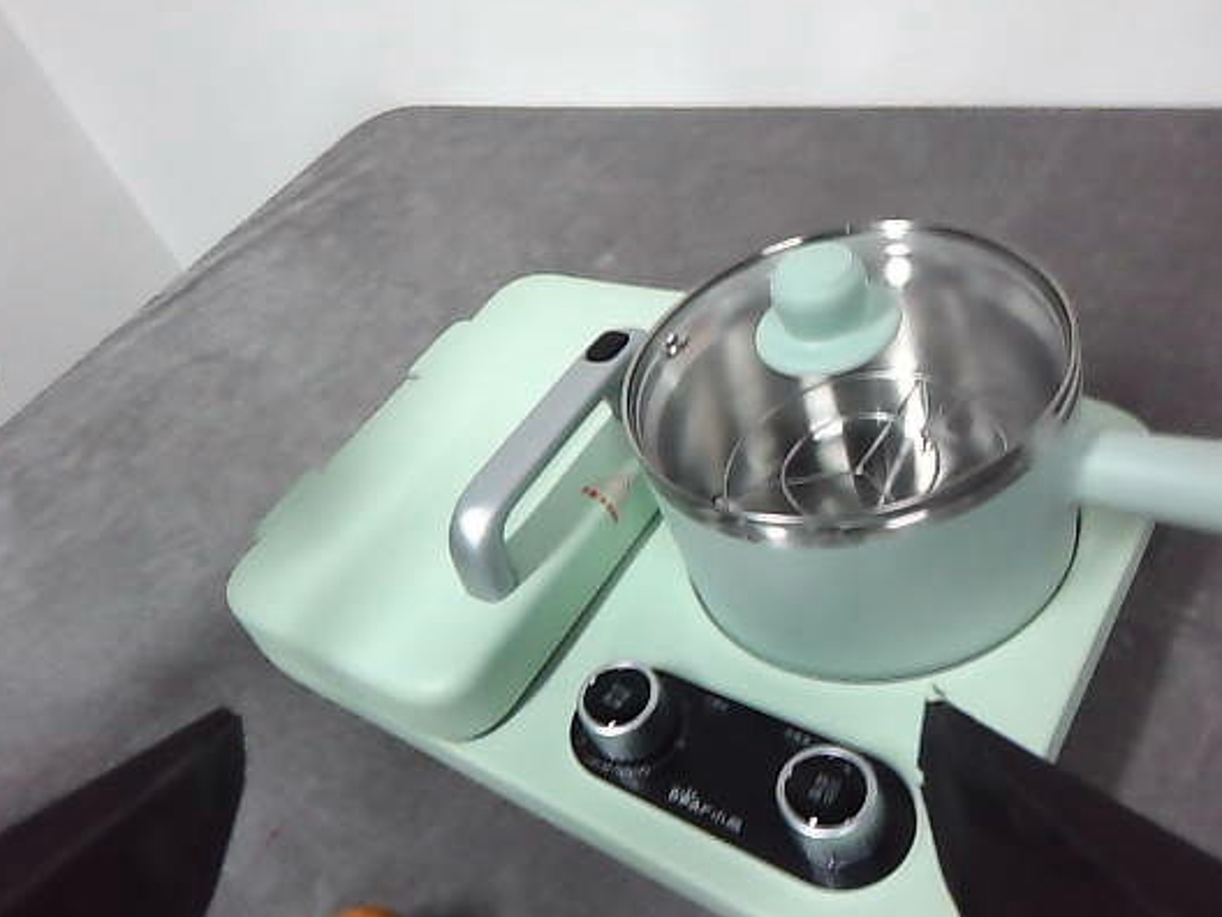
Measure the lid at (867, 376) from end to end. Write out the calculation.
Real span ≈ 15.3 cm
Edges: (630, 431), (1075, 330)
Apparent span = √((1075 − 630)² + (431 − 330)²) = 456 px
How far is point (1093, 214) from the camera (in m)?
0.60
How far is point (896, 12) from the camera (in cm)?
71.8
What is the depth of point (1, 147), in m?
1.40
